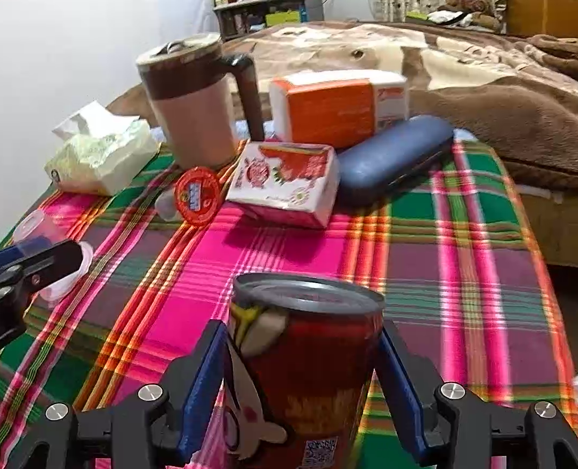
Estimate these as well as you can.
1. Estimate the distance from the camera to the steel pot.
I don't see the steel pot anywhere in the frame.
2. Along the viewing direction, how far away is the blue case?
The blue case sits 25.9 cm from the camera.
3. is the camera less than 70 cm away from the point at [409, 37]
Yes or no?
No.
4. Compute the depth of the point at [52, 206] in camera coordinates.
The estimated depth of the point at [52, 206] from the camera is 34.7 cm.
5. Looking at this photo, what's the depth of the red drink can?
The depth of the red drink can is 8.5 cm.
